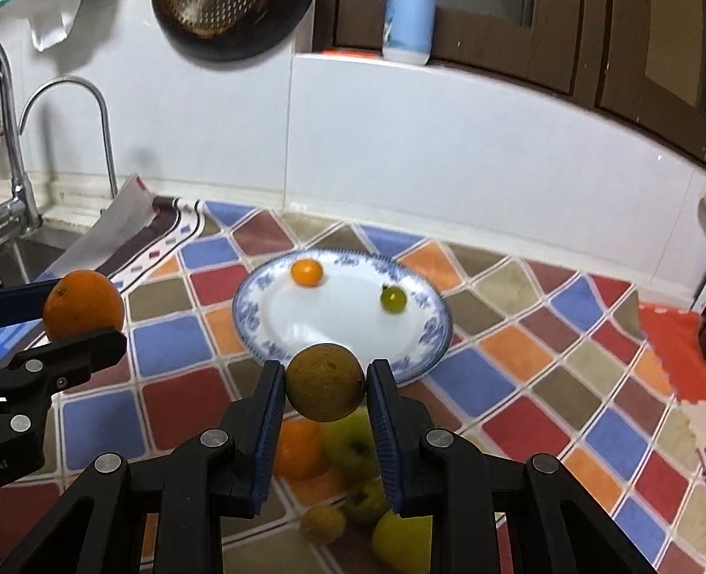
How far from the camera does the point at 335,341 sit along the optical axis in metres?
0.334

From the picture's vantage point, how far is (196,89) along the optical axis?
15.71 inches

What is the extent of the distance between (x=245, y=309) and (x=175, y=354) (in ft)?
0.270

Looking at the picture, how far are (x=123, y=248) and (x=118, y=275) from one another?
0.067 metres

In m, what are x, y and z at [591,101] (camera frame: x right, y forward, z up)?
(0.346, 0.380, 0.255)

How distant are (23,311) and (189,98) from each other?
0.406 metres

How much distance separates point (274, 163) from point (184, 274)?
7.34 inches

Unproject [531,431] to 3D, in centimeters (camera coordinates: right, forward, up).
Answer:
(15.7, 27.0, -12.6)

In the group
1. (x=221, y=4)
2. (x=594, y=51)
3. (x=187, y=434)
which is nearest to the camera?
(x=187, y=434)

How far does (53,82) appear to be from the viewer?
265 mm

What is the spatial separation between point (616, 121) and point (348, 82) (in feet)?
1.291

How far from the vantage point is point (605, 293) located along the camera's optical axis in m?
0.424

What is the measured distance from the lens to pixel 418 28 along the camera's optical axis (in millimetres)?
335

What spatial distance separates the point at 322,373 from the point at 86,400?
25.2cm

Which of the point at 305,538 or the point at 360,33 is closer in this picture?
the point at 305,538

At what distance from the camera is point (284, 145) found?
0.433 metres

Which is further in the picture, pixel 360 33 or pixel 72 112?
pixel 72 112

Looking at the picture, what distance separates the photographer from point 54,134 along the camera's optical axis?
456 mm

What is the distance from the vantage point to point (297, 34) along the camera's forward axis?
35.5cm

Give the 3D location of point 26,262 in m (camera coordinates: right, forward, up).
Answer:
(-0.515, 0.395, 0.032)

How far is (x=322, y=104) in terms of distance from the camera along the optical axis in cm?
39.6

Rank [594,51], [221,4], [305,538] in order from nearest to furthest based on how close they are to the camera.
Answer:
[305,538]
[221,4]
[594,51]
